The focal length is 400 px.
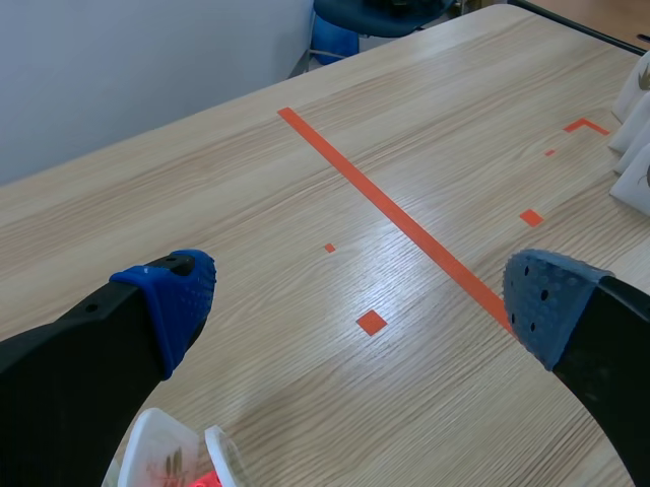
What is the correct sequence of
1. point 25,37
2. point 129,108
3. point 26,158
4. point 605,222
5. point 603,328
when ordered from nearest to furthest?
point 603,328 → point 605,222 → point 25,37 → point 26,158 → point 129,108

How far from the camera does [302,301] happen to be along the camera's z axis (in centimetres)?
36.9

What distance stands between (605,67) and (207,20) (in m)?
0.98

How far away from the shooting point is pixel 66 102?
79.3cm

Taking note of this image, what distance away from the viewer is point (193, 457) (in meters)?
0.28

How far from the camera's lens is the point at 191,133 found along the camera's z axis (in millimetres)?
522

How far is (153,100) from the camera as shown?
1011 millimetres

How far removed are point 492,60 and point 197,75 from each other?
2.758 ft

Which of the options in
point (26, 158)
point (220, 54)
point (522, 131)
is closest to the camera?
point (522, 131)

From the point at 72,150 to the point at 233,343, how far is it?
73.8 centimetres

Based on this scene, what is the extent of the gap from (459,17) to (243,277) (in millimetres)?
628

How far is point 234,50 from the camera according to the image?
1257 millimetres

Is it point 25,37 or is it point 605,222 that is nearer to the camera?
point 605,222

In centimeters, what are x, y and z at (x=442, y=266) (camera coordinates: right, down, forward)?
(11.1, 1.4, 38.9)

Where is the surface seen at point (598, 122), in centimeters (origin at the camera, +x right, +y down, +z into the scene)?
(35.6, -17.1, 52.1)

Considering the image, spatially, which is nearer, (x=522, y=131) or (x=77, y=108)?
(x=522, y=131)

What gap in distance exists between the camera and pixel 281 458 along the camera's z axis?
0.957 feet

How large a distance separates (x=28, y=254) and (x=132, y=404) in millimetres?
417

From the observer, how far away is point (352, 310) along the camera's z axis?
14.26 inches

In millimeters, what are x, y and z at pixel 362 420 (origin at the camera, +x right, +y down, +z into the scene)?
(26, 130, 306)

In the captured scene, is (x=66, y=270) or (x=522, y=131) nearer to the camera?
(x=66, y=270)

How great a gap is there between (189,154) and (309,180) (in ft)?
0.52

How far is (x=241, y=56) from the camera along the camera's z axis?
1300mm
